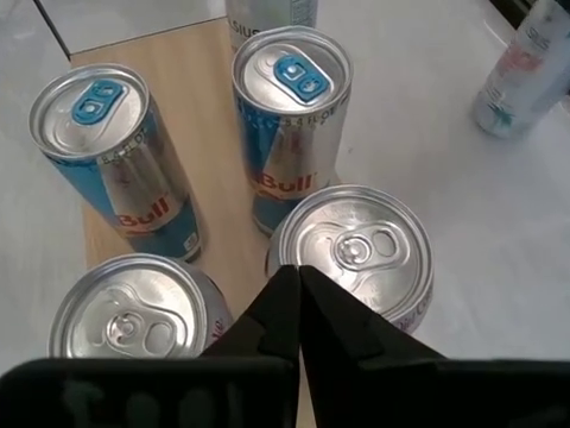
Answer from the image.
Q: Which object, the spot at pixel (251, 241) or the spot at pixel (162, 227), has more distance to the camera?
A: the spot at pixel (251, 241)
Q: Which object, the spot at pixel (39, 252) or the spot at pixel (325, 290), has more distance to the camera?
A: the spot at pixel (39, 252)
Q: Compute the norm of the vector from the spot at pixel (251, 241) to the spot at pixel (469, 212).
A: 19.3 centimeters
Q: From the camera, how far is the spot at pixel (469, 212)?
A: 33.7 centimeters
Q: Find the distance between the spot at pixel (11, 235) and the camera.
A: 32.3 centimeters
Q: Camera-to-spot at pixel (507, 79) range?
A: 32.7 centimeters
